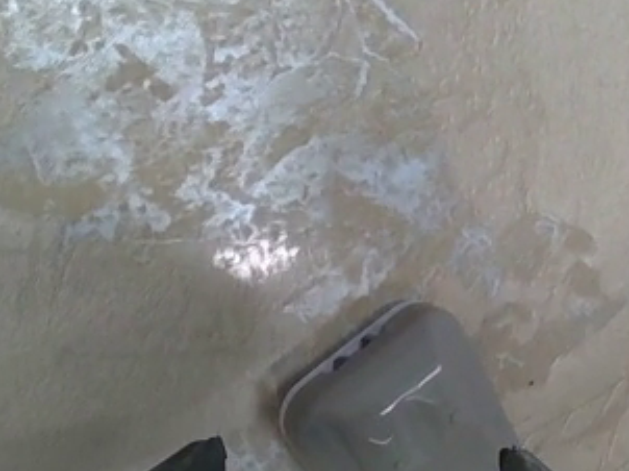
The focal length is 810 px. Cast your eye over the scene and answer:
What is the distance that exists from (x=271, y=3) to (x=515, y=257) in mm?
90

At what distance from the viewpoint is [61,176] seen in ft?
0.541

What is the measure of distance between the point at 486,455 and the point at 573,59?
0.105 m

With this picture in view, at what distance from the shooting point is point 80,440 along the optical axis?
0.571 feet

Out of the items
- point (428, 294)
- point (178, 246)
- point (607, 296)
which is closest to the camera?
point (178, 246)

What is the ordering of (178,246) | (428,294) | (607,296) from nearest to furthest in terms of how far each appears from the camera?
(178,246)
(428,294)
(607,296)

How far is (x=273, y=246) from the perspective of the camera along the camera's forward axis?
0.185 meters

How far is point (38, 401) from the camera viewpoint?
6.66 inches

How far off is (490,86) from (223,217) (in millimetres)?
74

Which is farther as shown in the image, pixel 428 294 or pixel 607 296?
pixel 607 296

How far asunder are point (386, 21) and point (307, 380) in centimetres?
8.4

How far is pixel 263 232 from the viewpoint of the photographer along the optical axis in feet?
0.602

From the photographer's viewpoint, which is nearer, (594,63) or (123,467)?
(123,467)

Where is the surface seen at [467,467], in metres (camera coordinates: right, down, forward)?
(0.038, 0.057, 0.194)

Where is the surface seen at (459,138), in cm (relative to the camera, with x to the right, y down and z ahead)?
(3.6, -2.4, 20.1)

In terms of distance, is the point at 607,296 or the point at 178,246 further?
the point at 607,296

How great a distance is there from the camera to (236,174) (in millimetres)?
179

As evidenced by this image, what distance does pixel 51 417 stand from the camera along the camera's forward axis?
0.560 feet

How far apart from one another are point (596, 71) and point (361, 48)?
0.231 ft

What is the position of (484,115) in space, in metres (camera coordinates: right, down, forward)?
(0.042, -0.030, 0.202)

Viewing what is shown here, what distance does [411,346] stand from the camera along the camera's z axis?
18.6 cm

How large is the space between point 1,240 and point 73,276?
1.5 centimetres

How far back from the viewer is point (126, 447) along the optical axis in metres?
0.178
